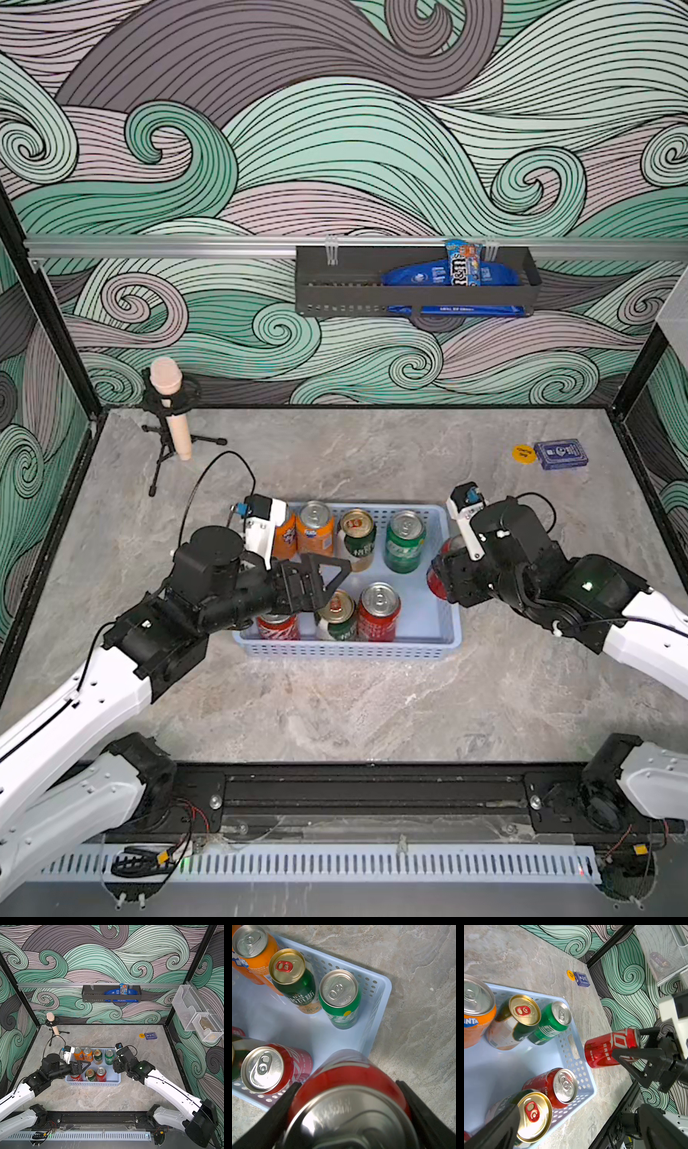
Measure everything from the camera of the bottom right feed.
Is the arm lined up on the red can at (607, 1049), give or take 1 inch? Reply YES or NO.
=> NO
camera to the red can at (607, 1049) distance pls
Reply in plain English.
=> The distance between the camera and the red can at (607, 1049) comes out to 10 inches.
